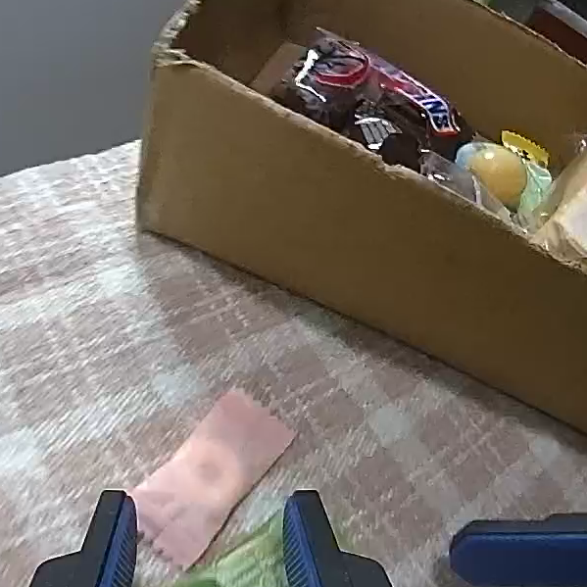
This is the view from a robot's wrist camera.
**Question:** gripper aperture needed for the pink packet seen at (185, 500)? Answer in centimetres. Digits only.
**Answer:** 2.0

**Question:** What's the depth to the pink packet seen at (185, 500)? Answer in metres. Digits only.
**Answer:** 0.142

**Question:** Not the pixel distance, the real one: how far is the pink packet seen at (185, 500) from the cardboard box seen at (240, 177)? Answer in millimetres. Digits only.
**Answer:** 83

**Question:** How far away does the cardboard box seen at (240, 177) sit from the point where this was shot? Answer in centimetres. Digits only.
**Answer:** 15.4

